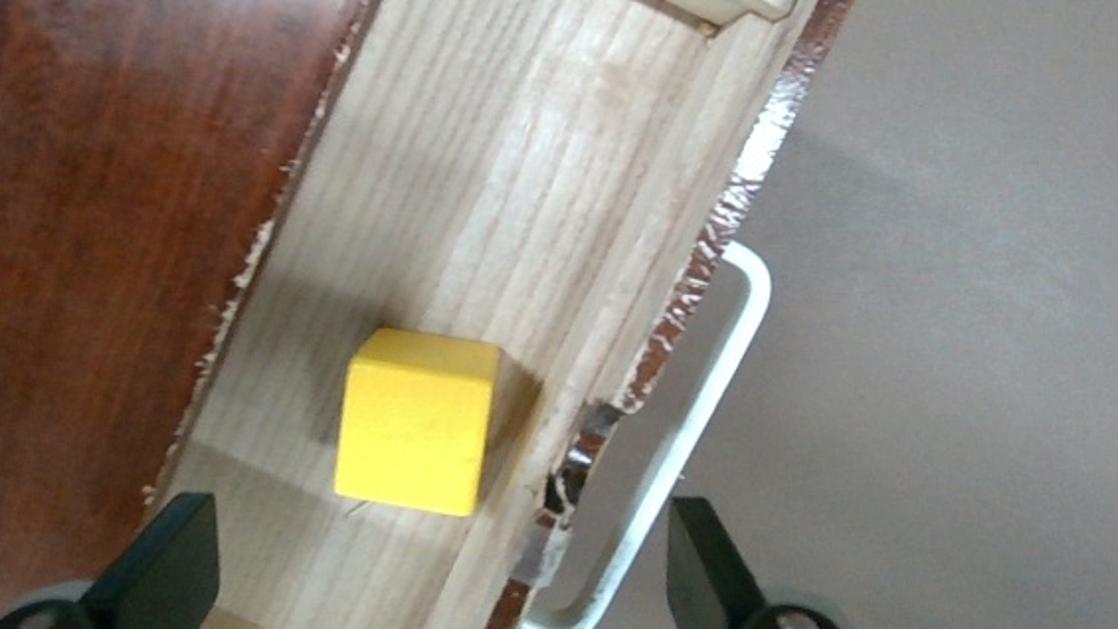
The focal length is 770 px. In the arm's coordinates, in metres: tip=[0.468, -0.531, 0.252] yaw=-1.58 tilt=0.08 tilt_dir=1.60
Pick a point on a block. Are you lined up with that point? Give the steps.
Block: at (420, 420)
Going straight down, the gripper lands at: (481, 409)
Error right in the image ≈ -0.021 m
Error up in the image ≈ -0.003 m
Image right, in the arm's axes = (cos(yaw), sin(yaw)) = (cos(-1.58), sin(-1.58)) = (-0.009, -1.000)
Image up, in the arm's axes = (-sin(yaw), cos(yaw)) = (1.000, -0.009)
Move = error right · image right + error up · image up = -0.021 · (-0.009, -1.000) + (-0.003) · (1.000, -0.009) = (-0.003, 0.021) m
Goal = tip + move = (0.468, -0.531) + (-0.003, 0.021) = (0.465, -0.510) m
Distance to move = √((-0.003)² + 0.021²) = 0.021 m
Lined up (within 0.02 m)? 0.021 ≥ 0.02, so no
